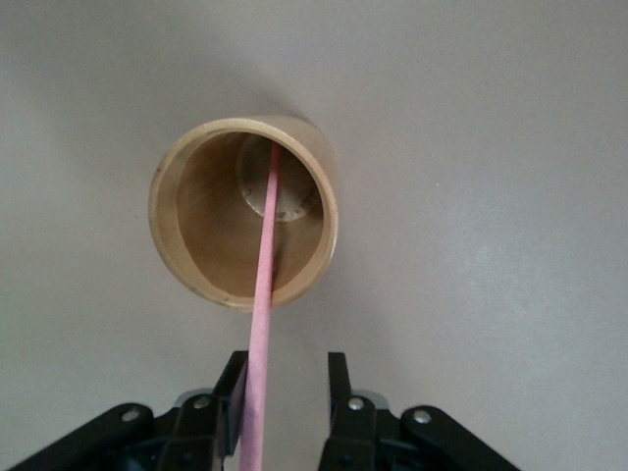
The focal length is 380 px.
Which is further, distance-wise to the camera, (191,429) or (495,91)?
(495,91)

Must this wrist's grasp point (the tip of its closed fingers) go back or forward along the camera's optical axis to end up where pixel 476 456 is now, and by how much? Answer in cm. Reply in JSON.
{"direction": "back", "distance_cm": 7.1}

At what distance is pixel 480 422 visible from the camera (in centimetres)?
33.4

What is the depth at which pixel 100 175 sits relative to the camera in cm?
27.9

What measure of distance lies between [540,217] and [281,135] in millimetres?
217

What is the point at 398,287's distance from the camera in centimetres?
29.5

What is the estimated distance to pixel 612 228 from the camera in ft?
0.890

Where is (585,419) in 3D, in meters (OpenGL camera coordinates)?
(0.234, -0.159, -0.327)

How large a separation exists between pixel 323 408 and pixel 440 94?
0.896 ft

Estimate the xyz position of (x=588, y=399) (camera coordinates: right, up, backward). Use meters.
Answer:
(0.231, -0.139, -0.320)

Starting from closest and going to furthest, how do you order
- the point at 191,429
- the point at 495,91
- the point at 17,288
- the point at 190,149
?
the point at 191,429, the point at 190,149, the point at 495,91, the point at 17,288

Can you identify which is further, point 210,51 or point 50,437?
point 50,437

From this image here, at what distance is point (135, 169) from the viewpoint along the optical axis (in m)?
0.276

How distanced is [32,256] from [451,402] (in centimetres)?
37.1

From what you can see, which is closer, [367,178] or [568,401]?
[367,178]

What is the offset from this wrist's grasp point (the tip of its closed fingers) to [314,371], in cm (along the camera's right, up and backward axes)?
(0.9, -5.5, -16.1)

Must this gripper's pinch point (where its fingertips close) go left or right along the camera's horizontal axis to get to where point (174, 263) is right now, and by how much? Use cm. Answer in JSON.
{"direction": "left", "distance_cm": 5.0}

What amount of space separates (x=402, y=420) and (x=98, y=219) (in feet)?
0.893

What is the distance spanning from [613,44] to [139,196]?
0.332 meters

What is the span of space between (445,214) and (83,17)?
0.278 m

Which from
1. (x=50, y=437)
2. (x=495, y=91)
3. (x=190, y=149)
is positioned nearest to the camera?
(x=190, y=149)

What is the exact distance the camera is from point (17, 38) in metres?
0.251

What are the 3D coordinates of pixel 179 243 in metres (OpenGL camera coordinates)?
(-0.061, -0.003, -0.168)

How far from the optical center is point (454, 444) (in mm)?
97

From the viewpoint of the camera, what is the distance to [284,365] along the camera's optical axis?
32.4 centimetres

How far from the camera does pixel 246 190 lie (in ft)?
0.848

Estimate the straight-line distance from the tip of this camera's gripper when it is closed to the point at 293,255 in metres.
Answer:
0.061
